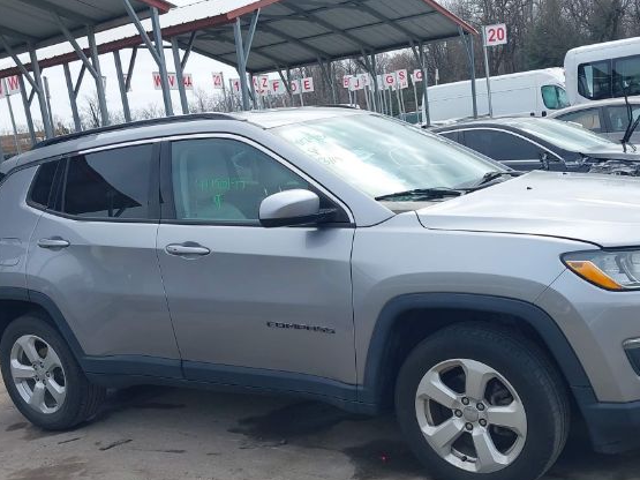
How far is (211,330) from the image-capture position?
4.23 meters

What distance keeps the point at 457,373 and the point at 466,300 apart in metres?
0.36

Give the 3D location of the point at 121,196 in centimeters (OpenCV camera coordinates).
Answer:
(-115, -25, 472)

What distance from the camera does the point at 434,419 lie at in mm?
3569

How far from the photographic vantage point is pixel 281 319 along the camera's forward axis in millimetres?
3934

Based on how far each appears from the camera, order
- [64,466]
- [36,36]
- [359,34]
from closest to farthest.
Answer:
[64,466], [36,36], [359,34]

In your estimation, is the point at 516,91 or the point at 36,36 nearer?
the point at 36,36

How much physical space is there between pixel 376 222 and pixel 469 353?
0.76 meters

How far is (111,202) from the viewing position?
4.77 meters

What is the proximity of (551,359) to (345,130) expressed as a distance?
187 cm

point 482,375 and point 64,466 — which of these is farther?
point 64,466

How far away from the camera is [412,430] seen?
3.58m

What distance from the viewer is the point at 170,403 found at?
5.48m

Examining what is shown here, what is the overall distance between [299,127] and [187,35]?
962 centimetres

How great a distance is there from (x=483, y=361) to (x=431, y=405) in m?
0.39

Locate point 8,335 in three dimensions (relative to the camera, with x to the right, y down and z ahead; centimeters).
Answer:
(-204, 63, 528)

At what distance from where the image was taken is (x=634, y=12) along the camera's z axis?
45.1 m

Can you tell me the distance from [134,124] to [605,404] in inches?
125

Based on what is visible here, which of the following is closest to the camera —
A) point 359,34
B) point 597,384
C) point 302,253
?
point 597,384

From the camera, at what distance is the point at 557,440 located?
10.6 feet

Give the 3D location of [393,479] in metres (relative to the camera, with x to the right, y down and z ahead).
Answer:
(0.36, 1.16, 3.80)

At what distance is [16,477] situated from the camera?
454cm

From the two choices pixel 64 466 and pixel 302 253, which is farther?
pixel 64 466
